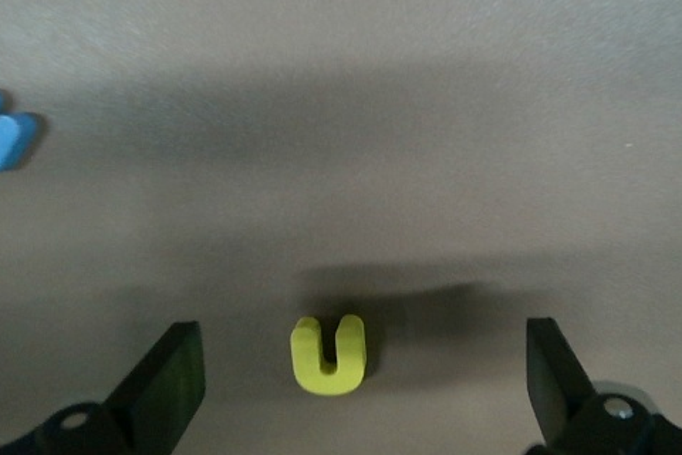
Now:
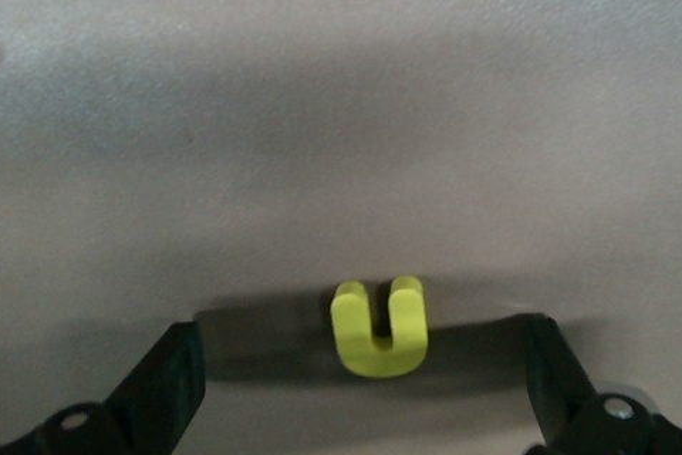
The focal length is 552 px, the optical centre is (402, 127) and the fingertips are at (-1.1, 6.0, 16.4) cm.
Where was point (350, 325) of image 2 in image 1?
[303, 352]
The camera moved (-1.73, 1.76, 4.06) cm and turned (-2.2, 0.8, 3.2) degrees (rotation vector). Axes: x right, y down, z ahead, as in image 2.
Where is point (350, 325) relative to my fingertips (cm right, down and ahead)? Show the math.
Match in image 1: (303, 352)
Lens distortion: small
With the camera's turn undone = (303, 352) rotated by (2.2, -0.8, -3.2) degrees = (309, 333)
Disparity in x = 309 - 350 = -41 px
Pixels from centre = 309 - 402 = -93 px
Depth = (focal length · move right - pixels from centre · move ahead) / disparity = (552 · (-1.73) - (-93) · 4.06) / (-41) = (-954.96 - (-377.58)) / (-41) = -577.38 / (-41) = 14.1 cm
Right of the camera = (x - centre x) · depth / focal length = (350 - 402) · 14.1 / 552 = -1.3 cm
Down from the camera = (y - centre y) · depth / focal length = (325 - 127) · 14.1 / 552 = 5.1 cm
Offset = (right, down, depth) - fingertips = (-1.3, 5.1, 14.1) - (-1.1, 6.0, 16.4) = (-0.2, -0.9, -2.3) cm
Between the fingers? maybe
